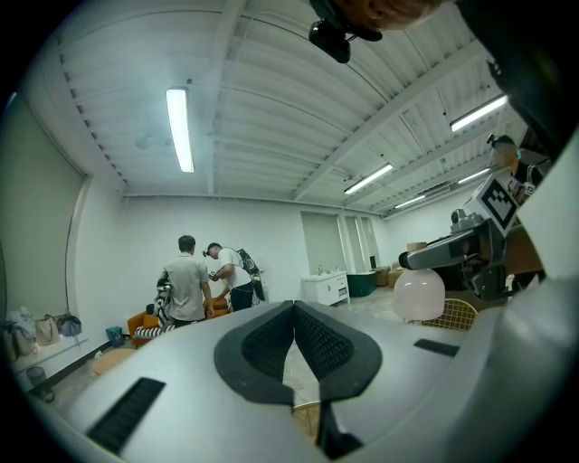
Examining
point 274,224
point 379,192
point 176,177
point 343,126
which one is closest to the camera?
point 343,126

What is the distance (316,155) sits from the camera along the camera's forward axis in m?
2.196

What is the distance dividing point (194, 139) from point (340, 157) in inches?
88.36

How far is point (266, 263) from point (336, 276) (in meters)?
1.639

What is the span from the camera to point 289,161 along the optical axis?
2290 millimetres

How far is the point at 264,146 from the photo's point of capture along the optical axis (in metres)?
1.863

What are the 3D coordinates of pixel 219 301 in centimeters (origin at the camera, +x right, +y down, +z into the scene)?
(-132.4, 126.6, 218.3)

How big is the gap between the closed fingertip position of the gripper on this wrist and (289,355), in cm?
206.3

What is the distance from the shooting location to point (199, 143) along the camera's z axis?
1540 millimetres

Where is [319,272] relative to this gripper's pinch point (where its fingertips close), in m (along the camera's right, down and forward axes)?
(0.710, 0.976, 3.284)

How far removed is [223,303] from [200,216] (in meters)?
1.767

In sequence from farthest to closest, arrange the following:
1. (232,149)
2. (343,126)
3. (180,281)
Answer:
(232,149) → (343,126) → (180,281)

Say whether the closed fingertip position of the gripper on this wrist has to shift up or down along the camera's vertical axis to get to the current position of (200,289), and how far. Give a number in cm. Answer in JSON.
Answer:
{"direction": "down", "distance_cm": 54.1}

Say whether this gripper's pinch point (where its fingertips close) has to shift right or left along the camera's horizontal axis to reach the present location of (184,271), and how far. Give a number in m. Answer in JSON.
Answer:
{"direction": "left", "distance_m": 1.068}

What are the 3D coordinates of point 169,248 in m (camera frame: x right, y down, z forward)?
(-2.286, 0.293, 2.058)

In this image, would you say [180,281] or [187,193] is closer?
[180,281]

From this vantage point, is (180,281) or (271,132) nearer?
(180,281)

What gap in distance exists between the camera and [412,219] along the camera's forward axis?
429.2cm

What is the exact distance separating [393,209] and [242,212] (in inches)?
212.30

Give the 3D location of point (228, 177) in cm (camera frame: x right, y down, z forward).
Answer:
(-125.8, -109.5, 247.4)

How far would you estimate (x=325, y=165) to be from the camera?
7.723ft

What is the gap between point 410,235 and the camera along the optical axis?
4363 millimetres

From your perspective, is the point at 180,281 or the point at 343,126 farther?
the point at 343,126

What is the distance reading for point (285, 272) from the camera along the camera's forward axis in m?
3.008

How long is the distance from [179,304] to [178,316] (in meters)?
0.123

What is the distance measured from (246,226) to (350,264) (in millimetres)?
3215

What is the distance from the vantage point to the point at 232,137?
1600 millimetres
